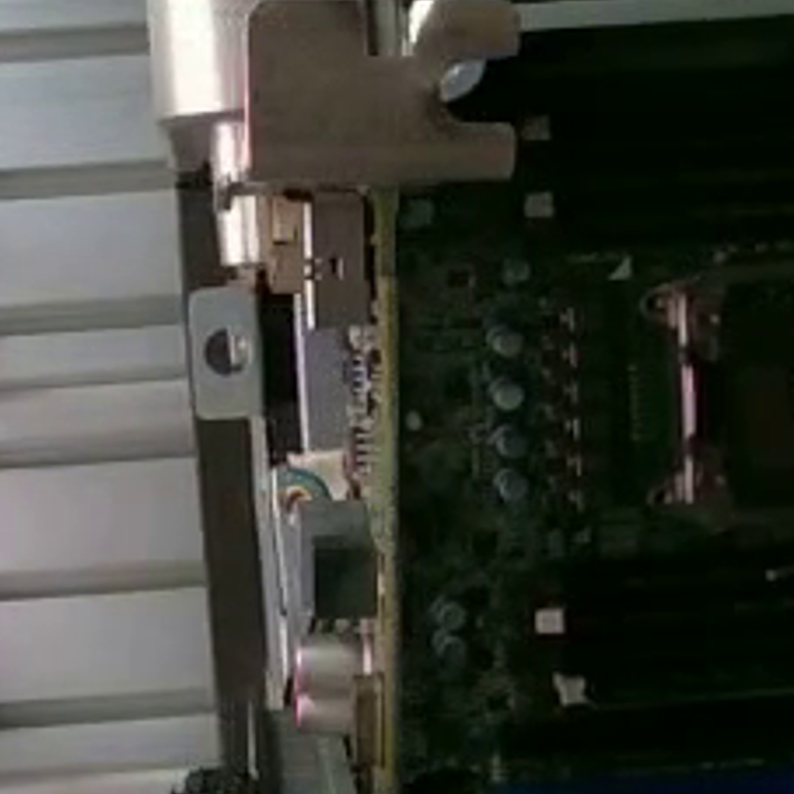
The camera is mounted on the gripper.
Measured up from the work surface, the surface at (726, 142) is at 2.2 centimetres.
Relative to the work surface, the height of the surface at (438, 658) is 1.9 centimetres.
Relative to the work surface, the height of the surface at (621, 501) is 1.9 centimetres.
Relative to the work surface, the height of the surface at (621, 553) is 1.8 centimetres.
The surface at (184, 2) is 16.4 centimetres above the work surface.
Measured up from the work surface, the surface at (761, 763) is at 2.1 centimetres.
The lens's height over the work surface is 41.0 centimetres.
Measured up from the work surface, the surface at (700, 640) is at 2.7 centimetres.
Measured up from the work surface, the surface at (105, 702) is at 0.0 centimetres.
